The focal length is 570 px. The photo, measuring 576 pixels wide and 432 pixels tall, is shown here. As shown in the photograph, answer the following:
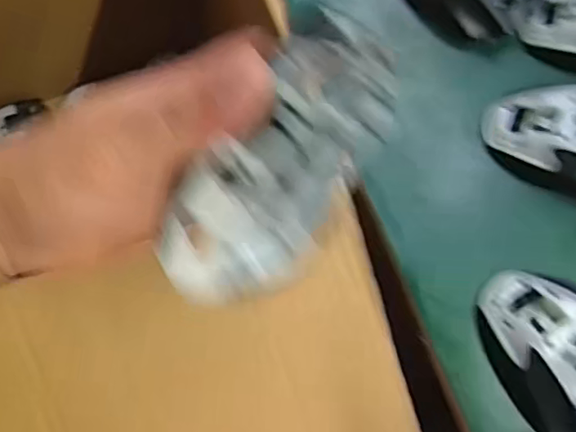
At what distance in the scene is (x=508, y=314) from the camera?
380 mm

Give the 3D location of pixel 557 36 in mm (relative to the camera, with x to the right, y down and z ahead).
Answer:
(191, -130, 431)

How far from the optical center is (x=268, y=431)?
1.171ft

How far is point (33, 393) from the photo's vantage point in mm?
320

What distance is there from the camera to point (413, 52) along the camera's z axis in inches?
17.55

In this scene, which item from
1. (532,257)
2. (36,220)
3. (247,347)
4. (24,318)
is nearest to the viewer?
(36,220)

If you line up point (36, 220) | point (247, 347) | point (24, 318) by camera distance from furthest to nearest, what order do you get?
point (247, 347) > point (24, 318) > point (36, 220)

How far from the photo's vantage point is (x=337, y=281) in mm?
349

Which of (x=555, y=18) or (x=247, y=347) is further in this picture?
(x=555, y=18)

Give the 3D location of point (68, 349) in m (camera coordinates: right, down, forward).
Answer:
(-0.128, 0.078, 0.319)

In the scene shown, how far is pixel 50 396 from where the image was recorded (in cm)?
32.2

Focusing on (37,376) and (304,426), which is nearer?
(37,376)

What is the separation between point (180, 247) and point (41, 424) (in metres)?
0.19

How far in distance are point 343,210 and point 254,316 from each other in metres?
0.08

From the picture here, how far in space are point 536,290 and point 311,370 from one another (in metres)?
0.15

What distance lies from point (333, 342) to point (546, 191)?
0.613ft

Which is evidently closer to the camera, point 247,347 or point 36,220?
point 36,220

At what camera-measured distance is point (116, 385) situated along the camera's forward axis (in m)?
0.33

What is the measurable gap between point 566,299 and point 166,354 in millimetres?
248

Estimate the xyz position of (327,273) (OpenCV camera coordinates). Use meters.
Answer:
(0.022, 0.034, 0.347)

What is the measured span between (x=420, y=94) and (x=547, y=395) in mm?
221

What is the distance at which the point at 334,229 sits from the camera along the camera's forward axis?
0.34 m

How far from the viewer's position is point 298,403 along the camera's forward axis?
35.5 centimetres
